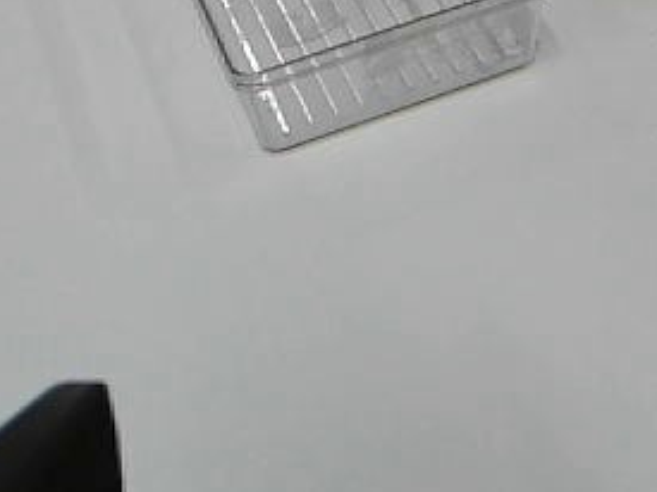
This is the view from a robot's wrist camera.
**Question:** Which one's further back, the spot at pixel (37, 8) or the spot at pixel (338, 447)? Reply in plain English.
**Answer:** The spot at pixel (37, 8) is further away.

**Question:** Which one's further back, the spot at pixel (302, 72) or the spot at pixel (103, 87)? Reply in plain English.
**Answer:** The spot at pixel (103, 87) is further away.

**Question:** Is the spot at pixel (457, 149) nearer than 0.7 m to the camera or not? Answer yes or no.
**Answer:** yes

